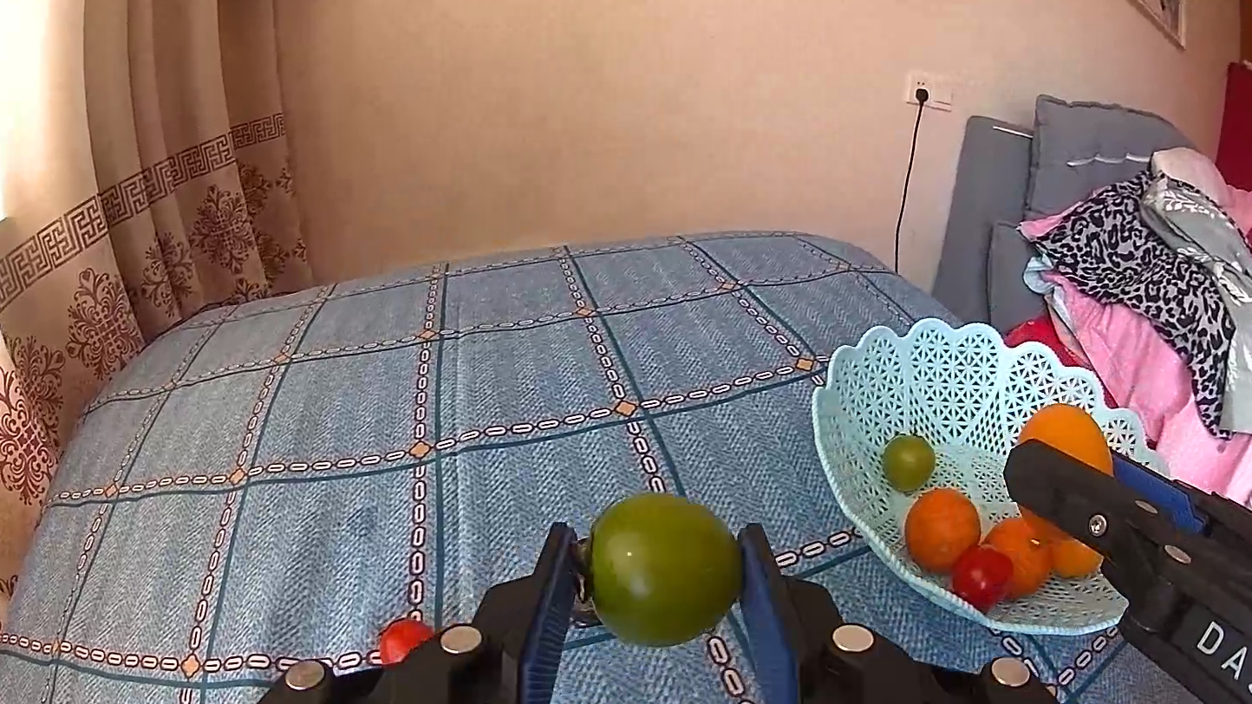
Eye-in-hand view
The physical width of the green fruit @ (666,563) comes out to 3.2 cm.
